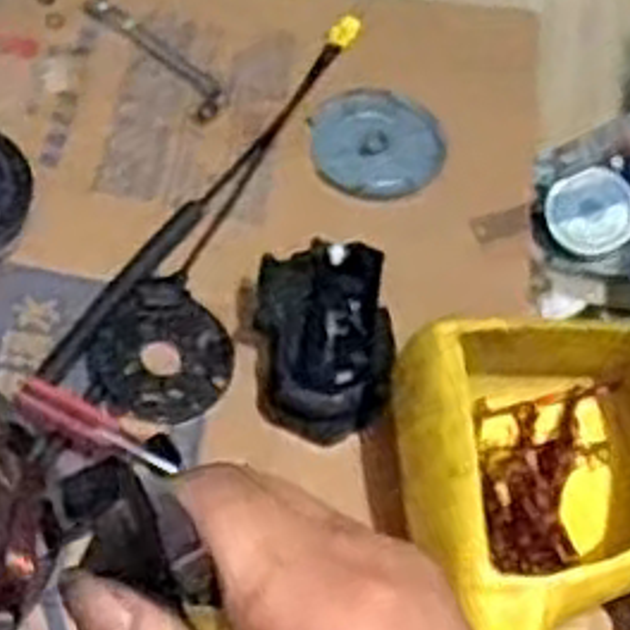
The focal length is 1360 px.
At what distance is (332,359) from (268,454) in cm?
7.7

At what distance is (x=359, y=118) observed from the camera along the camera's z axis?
3.446 ft

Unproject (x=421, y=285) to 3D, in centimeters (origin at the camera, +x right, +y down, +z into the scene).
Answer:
(7.5, -2.1, 98.2)

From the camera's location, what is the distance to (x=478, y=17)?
1105 mm

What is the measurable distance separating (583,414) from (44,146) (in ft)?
1.409

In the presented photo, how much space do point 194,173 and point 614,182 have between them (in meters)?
0.308

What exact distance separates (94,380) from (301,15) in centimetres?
39.1

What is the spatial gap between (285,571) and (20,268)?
707 mm

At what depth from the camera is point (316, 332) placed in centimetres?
86.8

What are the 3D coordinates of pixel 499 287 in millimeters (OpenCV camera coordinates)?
(131, -19, 988)

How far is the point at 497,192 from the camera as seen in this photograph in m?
1.027

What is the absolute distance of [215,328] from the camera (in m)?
0.907

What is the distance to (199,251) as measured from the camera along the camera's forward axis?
94.9 centimetres

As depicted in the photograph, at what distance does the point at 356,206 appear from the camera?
1.010 meters

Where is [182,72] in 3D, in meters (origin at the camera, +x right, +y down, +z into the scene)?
(-0.103, -0.188, 1.056)

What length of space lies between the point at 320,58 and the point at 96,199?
22.1 cm

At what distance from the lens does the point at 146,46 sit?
1.062m

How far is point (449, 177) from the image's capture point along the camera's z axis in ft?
3.405
